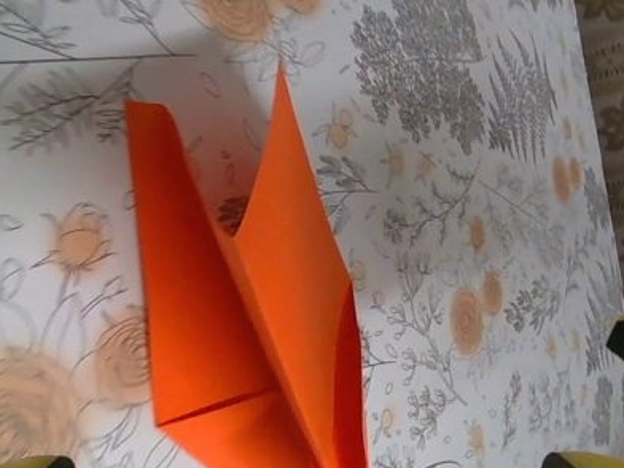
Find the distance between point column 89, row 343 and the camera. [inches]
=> 6.8 inches
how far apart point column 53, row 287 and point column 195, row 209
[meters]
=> 0.056 meters
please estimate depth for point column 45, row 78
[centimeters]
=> 17.2 centimeters
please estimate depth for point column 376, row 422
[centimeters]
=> 27.5 centimeters
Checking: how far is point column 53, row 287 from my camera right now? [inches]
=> 6.6 inches
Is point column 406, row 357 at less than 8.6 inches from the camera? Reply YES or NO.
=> NO
